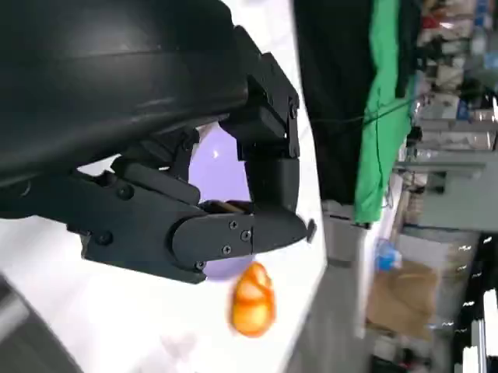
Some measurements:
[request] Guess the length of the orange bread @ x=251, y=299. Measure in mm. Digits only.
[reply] 103
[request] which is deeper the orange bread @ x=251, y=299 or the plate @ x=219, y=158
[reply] orange bread
